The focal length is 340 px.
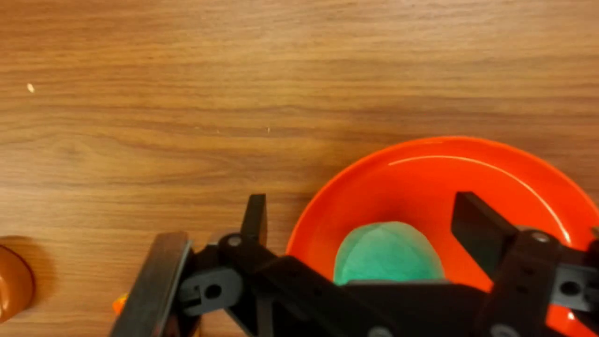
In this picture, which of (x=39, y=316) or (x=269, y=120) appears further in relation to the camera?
(x=39, y=316)

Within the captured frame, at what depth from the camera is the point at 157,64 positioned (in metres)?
0.228

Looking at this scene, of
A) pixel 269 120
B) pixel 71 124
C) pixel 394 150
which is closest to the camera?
pixel 394 150

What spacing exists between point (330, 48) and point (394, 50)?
0.038m

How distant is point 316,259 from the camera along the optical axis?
0.742ft

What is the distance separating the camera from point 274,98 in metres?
0.222

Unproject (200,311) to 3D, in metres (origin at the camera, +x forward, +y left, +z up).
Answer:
(0.114, 0.034, -0.047)

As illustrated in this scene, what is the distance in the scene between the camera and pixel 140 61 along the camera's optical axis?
0.753ft

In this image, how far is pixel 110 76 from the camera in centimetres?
23.5

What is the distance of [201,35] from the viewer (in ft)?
0.722

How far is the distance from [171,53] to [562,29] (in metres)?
0.233

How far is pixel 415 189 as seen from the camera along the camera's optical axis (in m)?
0.217

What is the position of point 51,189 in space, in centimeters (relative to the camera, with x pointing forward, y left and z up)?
(26.0, 18.9, -1.5)

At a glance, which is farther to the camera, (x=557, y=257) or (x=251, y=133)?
(x=251, y=133)

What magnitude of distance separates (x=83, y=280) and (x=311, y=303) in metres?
0.265

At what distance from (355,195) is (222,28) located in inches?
5.33

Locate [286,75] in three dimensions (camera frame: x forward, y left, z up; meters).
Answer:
(0.218, 0.009, 0.060)

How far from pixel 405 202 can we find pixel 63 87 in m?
0.247

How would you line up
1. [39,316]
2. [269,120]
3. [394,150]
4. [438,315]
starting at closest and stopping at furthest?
[438,315] → [394,150] → [269,120] → [39,316]

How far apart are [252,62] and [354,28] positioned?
0.218 ft

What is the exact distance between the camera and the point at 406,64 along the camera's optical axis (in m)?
0.206

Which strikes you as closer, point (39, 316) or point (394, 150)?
point (394, 150)

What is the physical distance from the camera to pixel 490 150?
197 mm
